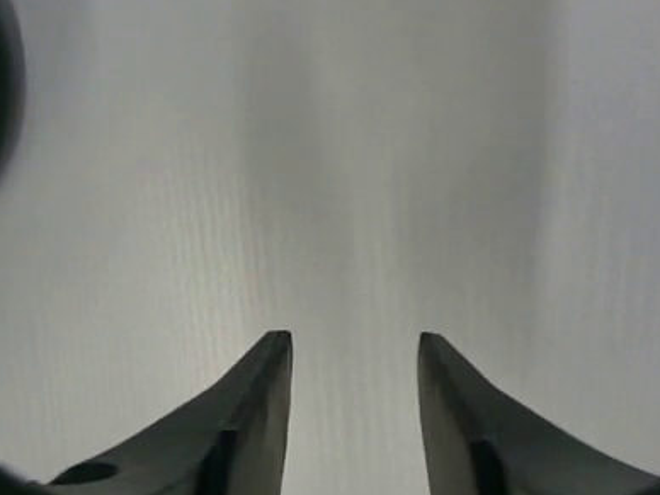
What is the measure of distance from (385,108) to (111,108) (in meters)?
0.083

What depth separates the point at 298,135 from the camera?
0.646 ft

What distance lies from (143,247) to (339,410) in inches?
3.17

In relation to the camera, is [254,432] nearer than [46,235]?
Yes

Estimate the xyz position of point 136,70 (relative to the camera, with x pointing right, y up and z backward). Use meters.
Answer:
(-0.057, 0.053, -0.202)

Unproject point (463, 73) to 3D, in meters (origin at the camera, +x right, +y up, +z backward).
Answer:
(0.037, 0.048, -0.185)

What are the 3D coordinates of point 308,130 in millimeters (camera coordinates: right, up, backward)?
(-6, 34, -196)

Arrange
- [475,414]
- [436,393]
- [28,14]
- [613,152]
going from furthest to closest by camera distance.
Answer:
[28,14] > [613,152] > [436,393] > [475,414]

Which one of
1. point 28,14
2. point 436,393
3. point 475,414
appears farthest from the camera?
point 28,14

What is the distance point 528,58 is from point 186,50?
0.322 ft

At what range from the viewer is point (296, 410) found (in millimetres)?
214

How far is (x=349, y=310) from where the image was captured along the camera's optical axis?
20.4cm

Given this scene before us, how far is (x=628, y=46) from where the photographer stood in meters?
0.176

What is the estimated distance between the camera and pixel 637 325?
18.9 cm

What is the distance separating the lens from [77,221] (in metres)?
0.215

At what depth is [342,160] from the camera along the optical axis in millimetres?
196

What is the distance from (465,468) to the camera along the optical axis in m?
0.086

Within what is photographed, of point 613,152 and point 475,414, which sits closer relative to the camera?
point 475,414

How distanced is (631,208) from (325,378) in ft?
0.342

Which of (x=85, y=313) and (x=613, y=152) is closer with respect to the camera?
(x=613, y=152)

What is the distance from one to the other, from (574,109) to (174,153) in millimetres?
117

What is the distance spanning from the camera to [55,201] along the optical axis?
0.215 meters

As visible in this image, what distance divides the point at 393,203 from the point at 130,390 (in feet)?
0.355
